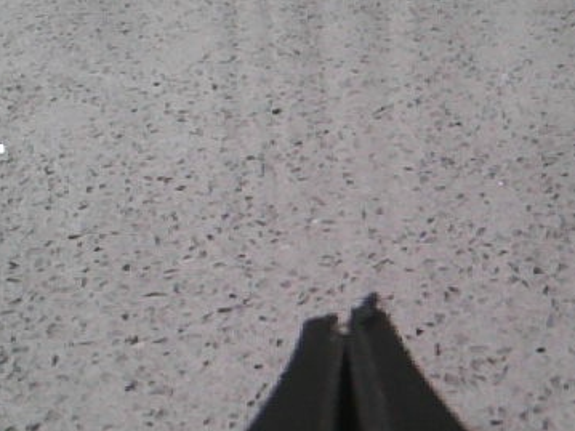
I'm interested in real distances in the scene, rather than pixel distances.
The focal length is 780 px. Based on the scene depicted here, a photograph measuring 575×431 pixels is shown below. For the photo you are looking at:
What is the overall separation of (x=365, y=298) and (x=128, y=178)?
8.3 centimetres

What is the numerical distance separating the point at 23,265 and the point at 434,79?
13.6 centimetres

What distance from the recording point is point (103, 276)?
0.650 feet

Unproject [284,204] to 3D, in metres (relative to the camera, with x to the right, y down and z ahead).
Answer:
(-0.001, -0.003, 0.212)

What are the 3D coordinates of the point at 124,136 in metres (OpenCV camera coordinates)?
(-0.050, -0.024, 0.244)

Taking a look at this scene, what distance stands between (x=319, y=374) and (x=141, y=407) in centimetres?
8.2

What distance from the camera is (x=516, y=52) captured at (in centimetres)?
26.1

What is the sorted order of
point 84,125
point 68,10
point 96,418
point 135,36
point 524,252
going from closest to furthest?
1. point 96,418
2. point 524,252
3. point 84,125
4. point 135,36
5. point 68,10

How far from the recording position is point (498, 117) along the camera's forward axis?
0.233 metres

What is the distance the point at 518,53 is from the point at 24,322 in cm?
17.5

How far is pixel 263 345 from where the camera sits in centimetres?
17.6

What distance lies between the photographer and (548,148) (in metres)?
0.219

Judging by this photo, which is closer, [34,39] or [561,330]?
[561,330]

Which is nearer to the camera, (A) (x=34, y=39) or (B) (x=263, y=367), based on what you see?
(B) (x=263, y=367)

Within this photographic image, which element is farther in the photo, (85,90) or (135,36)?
(135,36)

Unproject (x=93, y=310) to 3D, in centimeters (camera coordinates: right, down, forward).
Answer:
(-4.5, 2.2, 19.0)

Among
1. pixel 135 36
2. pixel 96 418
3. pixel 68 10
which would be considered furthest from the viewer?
pixel 68 10

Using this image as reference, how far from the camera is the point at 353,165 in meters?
0.222

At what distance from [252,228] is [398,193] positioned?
0.040 meters

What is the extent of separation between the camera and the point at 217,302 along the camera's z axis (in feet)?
0.615

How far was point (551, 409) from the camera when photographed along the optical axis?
0.156m

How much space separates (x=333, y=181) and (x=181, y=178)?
4.3 cm

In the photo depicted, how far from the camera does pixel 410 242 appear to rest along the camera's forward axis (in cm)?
19.6
